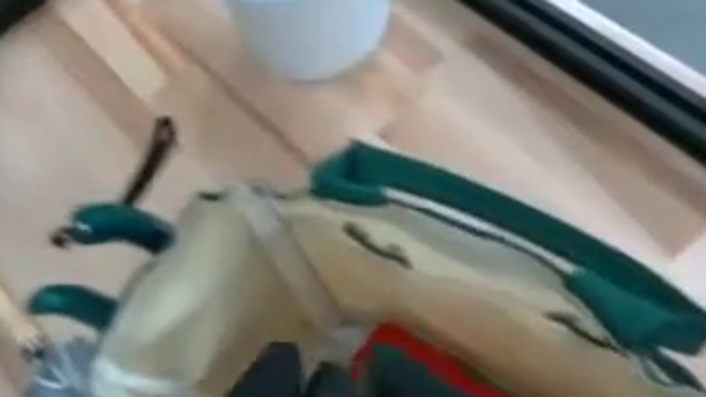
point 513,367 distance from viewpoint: 12 inches.
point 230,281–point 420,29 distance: 10 inches.
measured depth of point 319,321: 14 inches.
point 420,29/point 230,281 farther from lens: Point 420,29.
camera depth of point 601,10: 60 inches.
